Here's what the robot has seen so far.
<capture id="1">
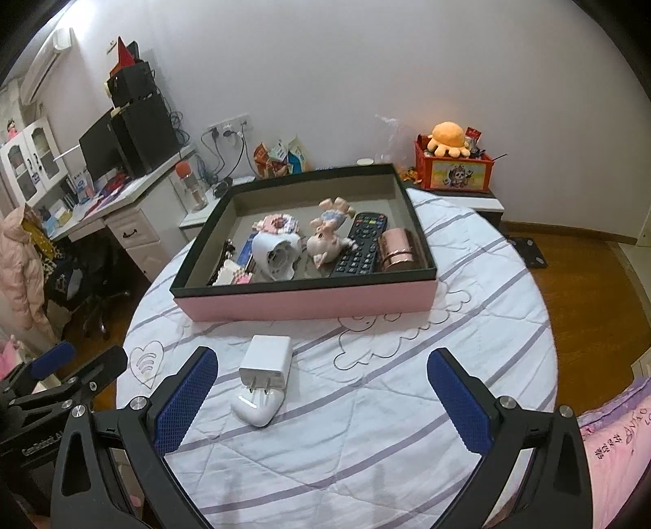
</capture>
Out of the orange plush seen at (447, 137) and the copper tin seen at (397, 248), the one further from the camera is the orange plush.
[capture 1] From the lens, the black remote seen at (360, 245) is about 298 mm away.
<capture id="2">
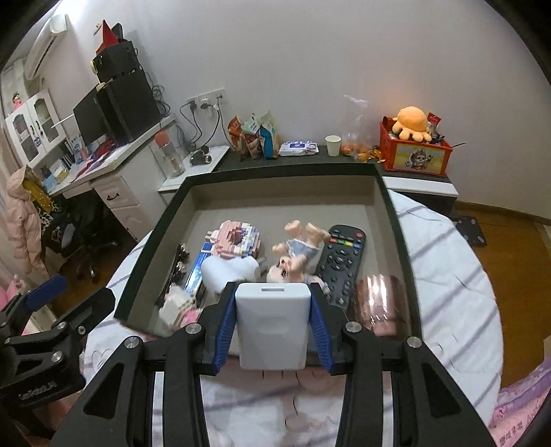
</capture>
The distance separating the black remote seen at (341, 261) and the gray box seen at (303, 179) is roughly 130 mm.
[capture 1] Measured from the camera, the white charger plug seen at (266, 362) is 202 mm away.
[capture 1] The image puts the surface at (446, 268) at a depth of 272 mm.
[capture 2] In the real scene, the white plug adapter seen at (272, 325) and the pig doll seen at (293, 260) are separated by 84 mm, point to point.
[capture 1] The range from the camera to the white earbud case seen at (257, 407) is 190 mm.
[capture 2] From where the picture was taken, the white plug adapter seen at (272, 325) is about 100 mm away.
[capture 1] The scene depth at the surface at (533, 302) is 213 mm.
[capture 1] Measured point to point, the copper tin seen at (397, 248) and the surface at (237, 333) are 192 mm apart.
